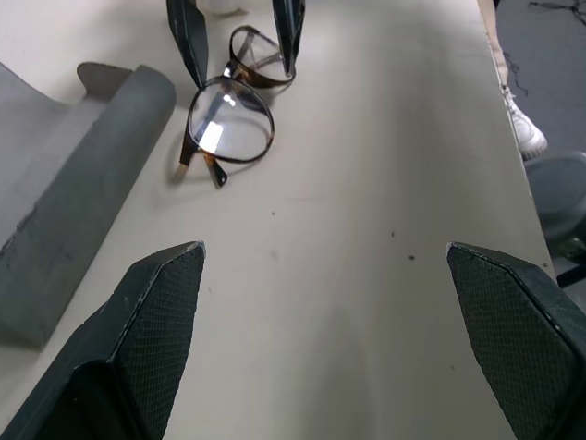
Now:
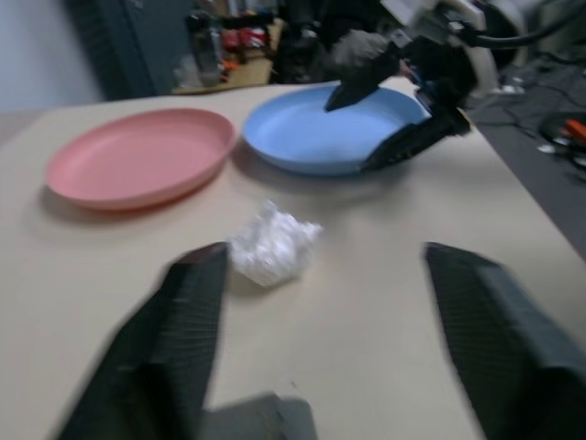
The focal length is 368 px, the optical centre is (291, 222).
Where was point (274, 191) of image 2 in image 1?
out of view
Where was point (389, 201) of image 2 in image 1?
out of view
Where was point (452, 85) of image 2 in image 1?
out of view
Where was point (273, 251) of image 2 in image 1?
out of view
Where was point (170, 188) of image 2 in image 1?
out of view
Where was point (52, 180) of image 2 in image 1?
out of view
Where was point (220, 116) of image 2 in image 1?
out of view
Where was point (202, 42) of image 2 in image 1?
out of view
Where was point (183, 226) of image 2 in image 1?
out of view
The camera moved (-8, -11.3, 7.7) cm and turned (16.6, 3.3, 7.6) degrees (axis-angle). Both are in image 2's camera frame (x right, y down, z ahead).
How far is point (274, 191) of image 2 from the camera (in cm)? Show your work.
Match in image 1: out of view, so can't triangulate
Estimated depth ~ 34.2 cm
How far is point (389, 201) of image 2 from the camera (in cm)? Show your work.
Match in image 1: out of view, so can't triangulate
Estimated depth ~ 31.2 cm
